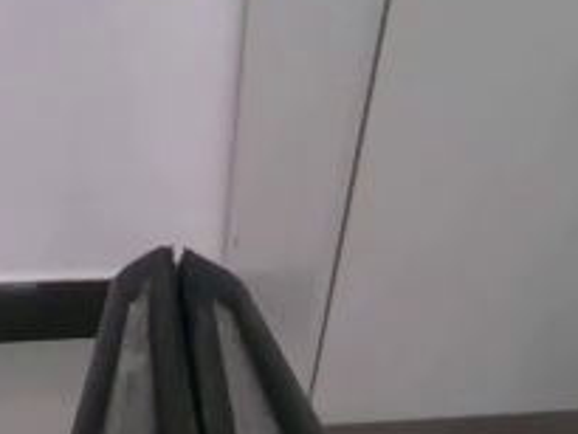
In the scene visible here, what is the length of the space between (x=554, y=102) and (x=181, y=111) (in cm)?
35.6

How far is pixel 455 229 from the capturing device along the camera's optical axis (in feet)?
2.164

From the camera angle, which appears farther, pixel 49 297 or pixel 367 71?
pixel 49 297

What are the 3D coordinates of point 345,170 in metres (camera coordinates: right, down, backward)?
(0.032, -0.029, -0.607)

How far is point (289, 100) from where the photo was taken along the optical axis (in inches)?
23.98

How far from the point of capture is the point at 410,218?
2.107 ft

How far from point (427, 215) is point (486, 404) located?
215 millimetres

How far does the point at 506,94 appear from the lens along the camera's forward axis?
1.991 ft

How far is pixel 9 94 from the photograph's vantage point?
807mm

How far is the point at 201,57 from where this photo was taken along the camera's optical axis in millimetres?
840

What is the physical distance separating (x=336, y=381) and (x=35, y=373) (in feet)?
1.158

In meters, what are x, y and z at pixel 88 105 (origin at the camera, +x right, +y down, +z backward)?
(-0.185, -0.103, -0.833)

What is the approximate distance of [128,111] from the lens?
848 millimetres

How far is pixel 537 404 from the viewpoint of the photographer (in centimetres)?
79.7

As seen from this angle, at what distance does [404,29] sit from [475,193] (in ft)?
0.456

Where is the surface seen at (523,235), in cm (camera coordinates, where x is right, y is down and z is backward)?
(15.6, 1.4, -68.2)

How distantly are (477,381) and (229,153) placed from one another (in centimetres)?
31.4

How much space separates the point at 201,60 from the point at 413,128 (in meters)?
0.299

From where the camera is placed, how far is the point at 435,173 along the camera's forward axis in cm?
62.6
